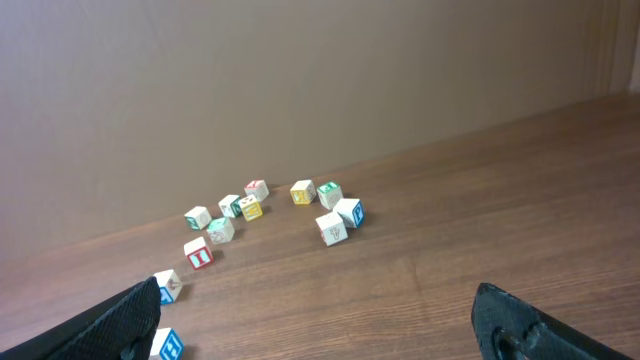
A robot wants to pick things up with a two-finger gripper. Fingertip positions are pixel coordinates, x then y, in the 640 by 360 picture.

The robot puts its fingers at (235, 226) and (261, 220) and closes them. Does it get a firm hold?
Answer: No

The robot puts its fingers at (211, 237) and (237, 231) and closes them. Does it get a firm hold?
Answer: Yes

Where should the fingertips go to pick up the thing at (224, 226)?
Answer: [[216, 247], [234, 222]]

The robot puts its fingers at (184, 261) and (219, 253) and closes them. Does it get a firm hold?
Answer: Yes

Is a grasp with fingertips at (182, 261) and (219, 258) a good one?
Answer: Yes

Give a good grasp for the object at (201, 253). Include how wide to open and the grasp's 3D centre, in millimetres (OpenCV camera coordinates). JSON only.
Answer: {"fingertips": [[184, 266], [217, 249]], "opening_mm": 51, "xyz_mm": [-172, 116, 481]}

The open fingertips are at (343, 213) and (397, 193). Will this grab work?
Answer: No

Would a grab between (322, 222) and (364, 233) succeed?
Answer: Yes

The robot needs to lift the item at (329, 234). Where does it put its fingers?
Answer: [[313, 232], [370, 212]]

